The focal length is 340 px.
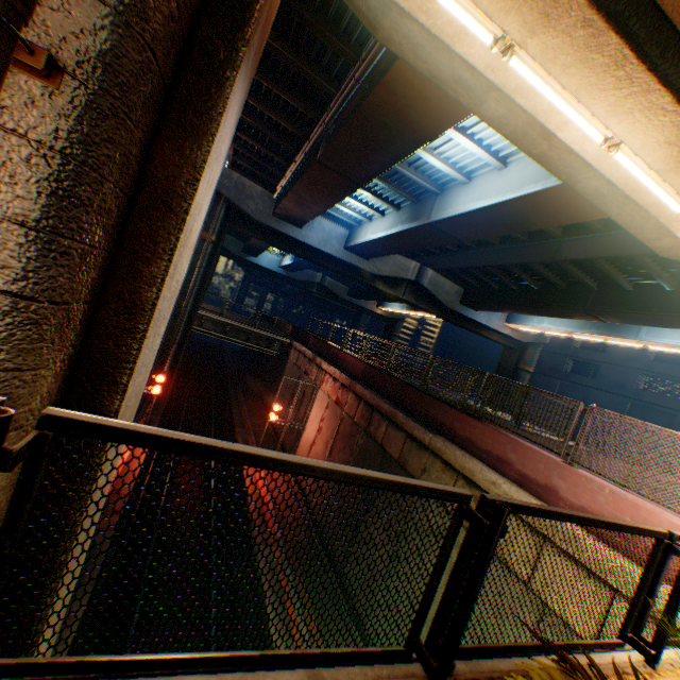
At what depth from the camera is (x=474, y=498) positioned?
7.89 metres

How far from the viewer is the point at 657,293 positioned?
16.1 metres

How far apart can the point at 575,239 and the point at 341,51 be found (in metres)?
14.4

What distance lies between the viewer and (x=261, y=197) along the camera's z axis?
22.1m

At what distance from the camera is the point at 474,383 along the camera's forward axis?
368 inches

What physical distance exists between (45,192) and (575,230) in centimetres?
1758

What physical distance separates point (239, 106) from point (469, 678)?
5.20 metres

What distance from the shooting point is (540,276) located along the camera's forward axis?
68.7 feet

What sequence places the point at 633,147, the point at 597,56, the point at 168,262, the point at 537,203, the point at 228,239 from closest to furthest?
the point at 168,262
the point at 597,56
the point at 633,147
the point at 537,203
the point at 228,239

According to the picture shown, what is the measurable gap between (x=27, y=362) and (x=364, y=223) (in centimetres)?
2182

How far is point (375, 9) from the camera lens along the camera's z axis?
541 centimetres

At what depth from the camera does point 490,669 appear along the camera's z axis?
2490mm

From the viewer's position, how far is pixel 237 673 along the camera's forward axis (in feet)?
6.11

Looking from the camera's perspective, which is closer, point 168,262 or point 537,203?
point 168,262

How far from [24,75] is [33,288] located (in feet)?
3.42

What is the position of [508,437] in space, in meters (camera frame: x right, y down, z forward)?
(3.89, 2.24, 7.84)

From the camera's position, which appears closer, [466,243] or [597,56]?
[597,56]

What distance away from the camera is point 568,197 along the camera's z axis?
962cm

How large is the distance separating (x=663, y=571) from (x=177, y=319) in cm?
2349

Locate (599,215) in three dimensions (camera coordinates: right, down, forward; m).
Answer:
(7.59, -3.65, 9.93)

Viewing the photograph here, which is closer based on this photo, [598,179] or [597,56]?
[597,56]

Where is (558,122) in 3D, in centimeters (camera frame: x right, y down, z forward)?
(349, -347, 543)

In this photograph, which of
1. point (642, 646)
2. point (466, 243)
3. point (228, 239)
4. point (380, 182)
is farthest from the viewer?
point (228, 239)
